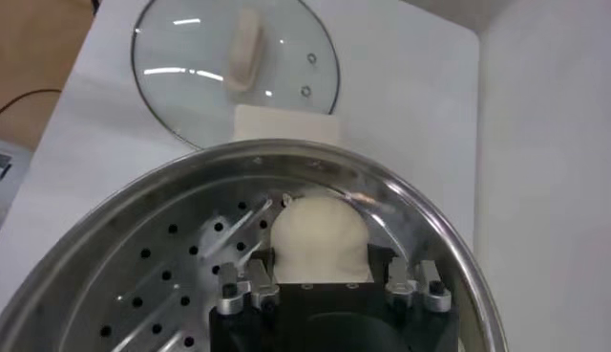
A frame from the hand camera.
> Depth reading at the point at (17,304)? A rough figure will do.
6 in.
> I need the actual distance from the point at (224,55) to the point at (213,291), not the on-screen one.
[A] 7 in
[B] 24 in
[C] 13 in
C
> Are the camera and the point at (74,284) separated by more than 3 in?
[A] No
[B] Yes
B
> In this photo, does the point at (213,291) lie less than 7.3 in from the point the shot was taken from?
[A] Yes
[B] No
B
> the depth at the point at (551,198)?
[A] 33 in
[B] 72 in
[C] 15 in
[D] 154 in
C
